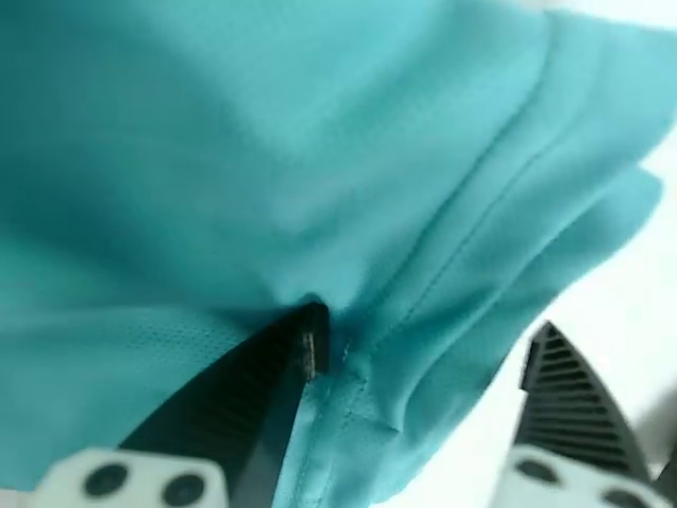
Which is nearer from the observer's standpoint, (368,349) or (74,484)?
(74,484)

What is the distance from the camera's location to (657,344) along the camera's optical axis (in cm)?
10.9

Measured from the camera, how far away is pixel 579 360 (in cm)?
10.2

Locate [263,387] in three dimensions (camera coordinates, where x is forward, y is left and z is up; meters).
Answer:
(0.098, 0.017, -0.027)

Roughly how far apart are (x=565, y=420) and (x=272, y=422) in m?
0.055

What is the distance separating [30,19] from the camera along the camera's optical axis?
7.7 cm

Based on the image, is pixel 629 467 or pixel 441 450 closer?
pixel 629 467

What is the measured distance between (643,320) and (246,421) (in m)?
0.087

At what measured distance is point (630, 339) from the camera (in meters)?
0.109

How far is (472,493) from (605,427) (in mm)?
80

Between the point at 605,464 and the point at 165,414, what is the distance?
76 mm

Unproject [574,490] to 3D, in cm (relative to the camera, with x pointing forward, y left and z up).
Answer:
(7.2, -3.4, -3.5)

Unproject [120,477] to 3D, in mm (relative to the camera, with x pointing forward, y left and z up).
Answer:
(72, 34, -34)

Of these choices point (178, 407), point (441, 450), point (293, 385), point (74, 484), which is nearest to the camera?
point (74, 484)

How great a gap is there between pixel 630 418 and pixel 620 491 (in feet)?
0.203

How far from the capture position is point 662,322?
0.106 m

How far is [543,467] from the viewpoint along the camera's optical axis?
2.98 inches

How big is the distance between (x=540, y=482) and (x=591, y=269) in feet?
0.159

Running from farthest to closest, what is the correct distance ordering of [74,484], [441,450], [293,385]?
[441,450], [293,385], [74,484]

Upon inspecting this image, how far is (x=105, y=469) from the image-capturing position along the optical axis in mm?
73

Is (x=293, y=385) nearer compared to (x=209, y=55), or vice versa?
(x=209, y=55)

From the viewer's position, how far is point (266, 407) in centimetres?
9.3

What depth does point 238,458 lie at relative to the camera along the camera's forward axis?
0.080 m
